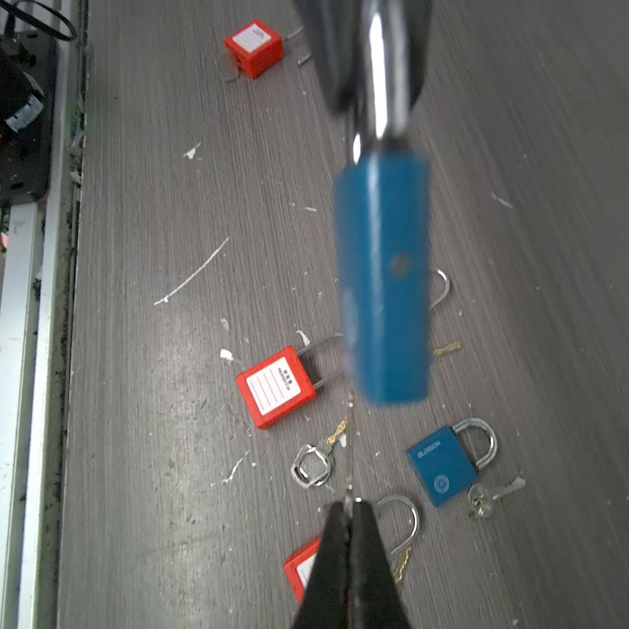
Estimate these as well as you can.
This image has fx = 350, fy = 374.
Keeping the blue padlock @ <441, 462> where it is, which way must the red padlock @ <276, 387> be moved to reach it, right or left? Right
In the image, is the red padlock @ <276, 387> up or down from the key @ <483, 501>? Up
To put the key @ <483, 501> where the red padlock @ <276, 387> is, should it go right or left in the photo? Left
